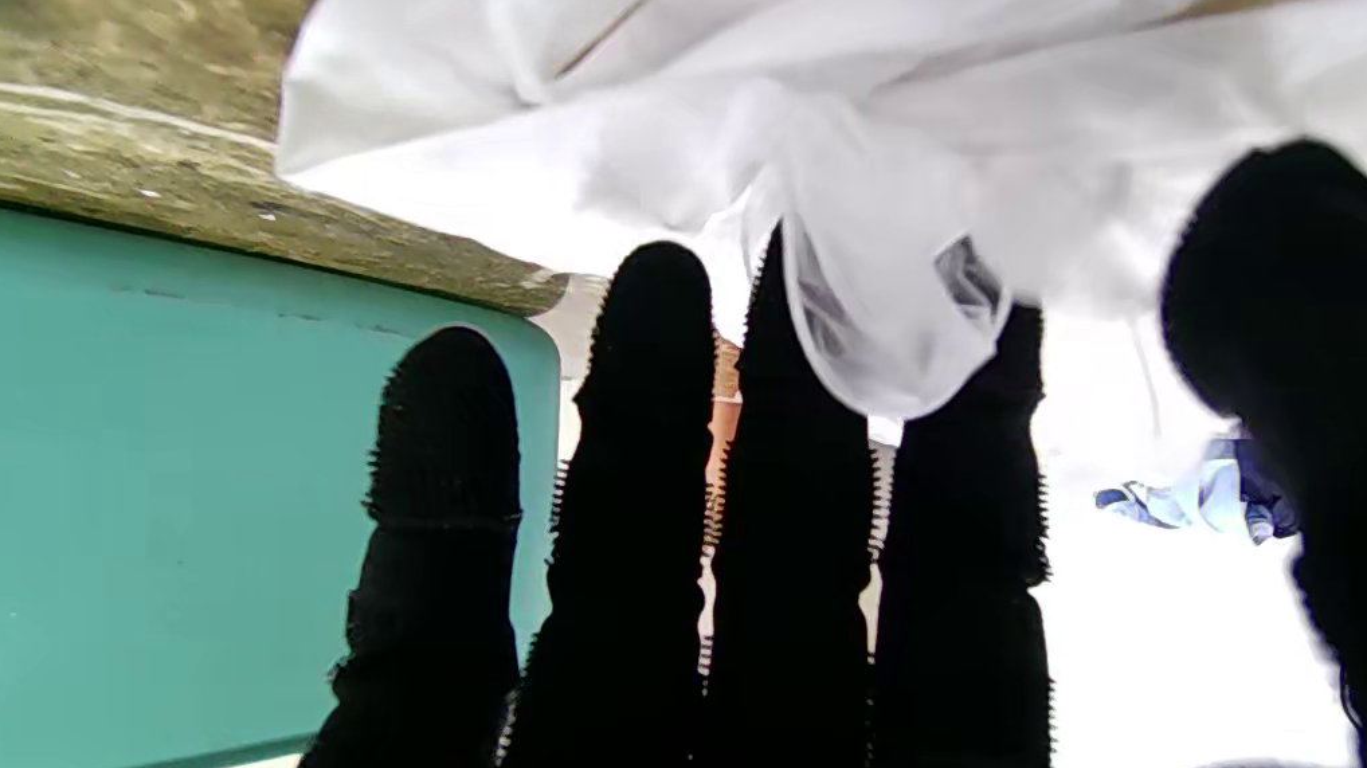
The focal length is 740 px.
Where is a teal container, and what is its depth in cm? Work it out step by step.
Location: (160, 369)
Opposite edges: (244, 257), (244, 760)
Size in the image = 760 - 257 = 503 px
True size ≈ 14.5 cm
Distance from the camera = focal length * true size / size in the image = 740 * 14.5 / 503 = 21.3 cm
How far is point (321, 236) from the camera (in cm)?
19.9
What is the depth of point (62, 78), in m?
0.111
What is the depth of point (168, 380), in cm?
20.1
